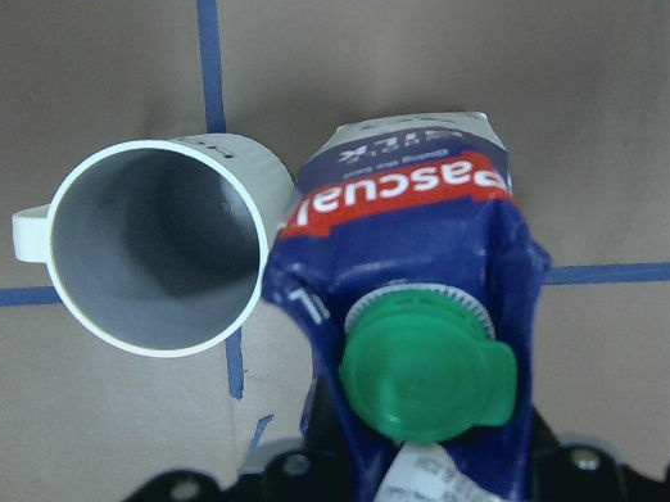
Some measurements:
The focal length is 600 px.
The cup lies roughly 20cm from the fingertips.
